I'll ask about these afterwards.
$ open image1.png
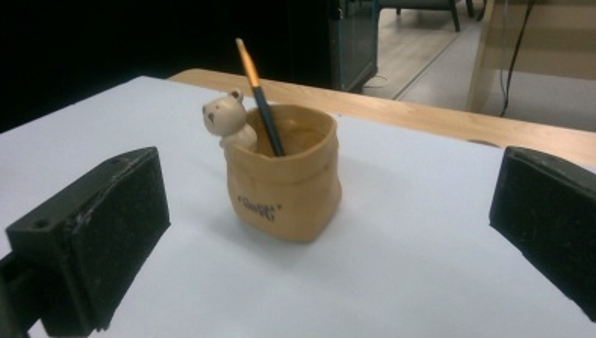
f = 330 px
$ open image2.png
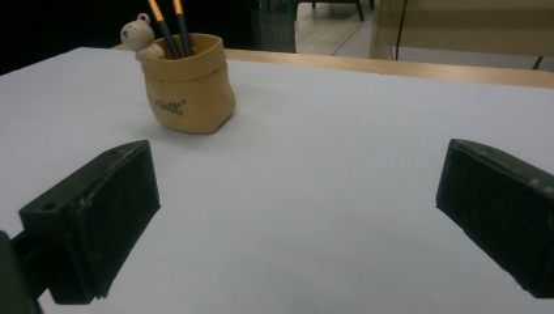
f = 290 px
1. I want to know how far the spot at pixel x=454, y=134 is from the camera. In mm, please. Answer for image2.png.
241 mm
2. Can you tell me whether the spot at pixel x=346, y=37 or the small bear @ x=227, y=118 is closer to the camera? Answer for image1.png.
The small bear @ x=227, y=118
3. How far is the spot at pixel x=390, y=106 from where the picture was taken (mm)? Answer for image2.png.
288 mm
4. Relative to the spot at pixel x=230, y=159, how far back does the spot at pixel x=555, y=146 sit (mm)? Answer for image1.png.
108 mm
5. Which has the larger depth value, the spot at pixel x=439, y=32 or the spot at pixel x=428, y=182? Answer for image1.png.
The spot at pixel x=439, y=32
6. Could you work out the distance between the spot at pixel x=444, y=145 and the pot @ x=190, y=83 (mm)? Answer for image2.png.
220 mm
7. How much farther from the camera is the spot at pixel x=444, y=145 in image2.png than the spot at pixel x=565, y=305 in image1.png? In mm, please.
52 mm
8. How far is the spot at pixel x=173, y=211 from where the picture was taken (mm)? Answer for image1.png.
284 mm
